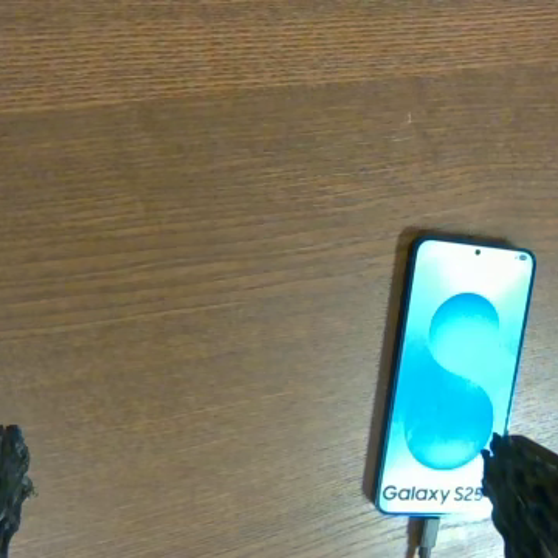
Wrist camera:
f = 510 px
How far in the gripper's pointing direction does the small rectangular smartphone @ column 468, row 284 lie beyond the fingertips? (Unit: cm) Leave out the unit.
17.9

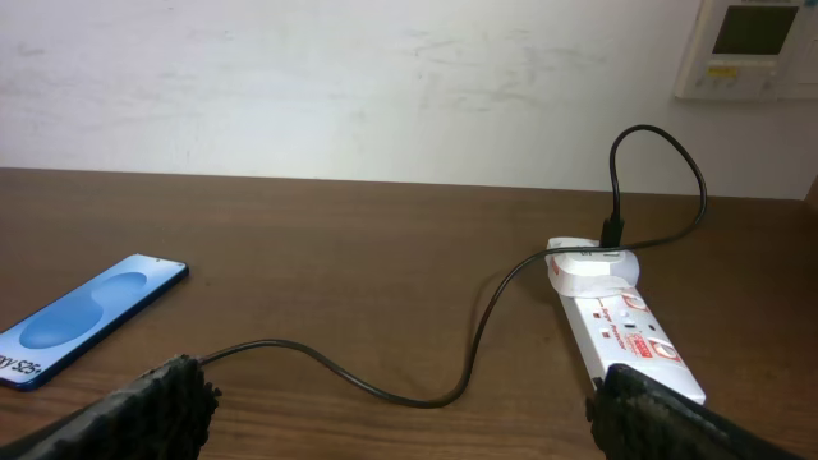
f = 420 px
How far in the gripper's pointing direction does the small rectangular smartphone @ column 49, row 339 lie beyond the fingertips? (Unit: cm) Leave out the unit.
18.3

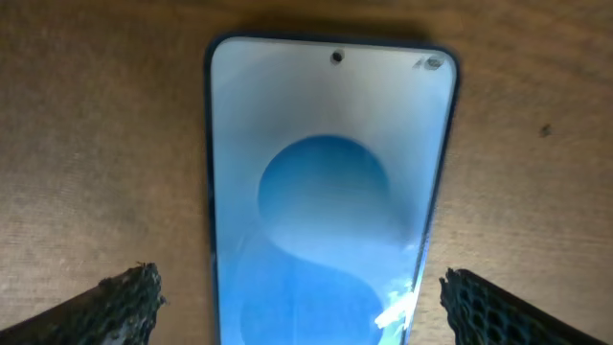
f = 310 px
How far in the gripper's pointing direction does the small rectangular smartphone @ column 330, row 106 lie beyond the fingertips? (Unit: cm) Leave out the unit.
2.6

